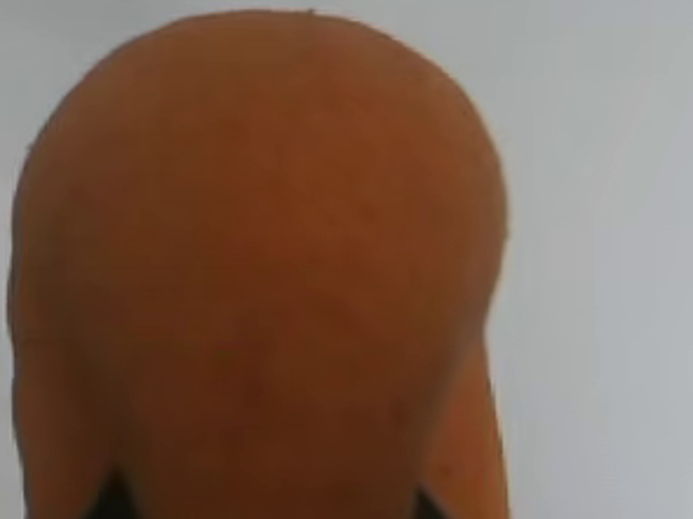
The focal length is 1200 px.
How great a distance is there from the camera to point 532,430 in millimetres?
293

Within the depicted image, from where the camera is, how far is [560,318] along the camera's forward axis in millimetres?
287

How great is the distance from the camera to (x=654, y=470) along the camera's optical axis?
29.4 centimetres

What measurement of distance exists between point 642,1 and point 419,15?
0.049 m

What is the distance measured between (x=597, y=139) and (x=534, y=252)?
1.16 inches

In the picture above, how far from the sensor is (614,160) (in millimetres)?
278

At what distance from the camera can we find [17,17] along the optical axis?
0.910ft

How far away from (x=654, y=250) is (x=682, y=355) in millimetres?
26

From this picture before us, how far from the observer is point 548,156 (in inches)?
10.97

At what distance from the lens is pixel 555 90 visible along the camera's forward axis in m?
0.275

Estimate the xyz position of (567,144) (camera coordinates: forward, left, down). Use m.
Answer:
(0.278, -0.050, -0.026)

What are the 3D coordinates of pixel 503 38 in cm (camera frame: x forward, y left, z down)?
(27.3, -3.6, -5.0)

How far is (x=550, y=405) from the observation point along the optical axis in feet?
0.955

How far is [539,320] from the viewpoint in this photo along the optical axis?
28.7cm

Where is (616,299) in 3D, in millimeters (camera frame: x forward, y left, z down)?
(285, -62, 9)
